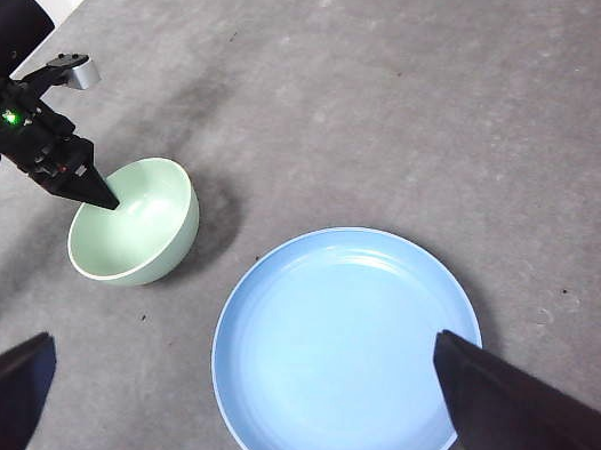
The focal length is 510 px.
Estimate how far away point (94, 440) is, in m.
0.438
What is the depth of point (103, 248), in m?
0.516
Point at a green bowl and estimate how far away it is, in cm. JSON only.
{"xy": [135, 243], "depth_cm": 52.3}
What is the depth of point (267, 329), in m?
0.426
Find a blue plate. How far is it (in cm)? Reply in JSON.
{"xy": [328, 392], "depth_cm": 38.5}
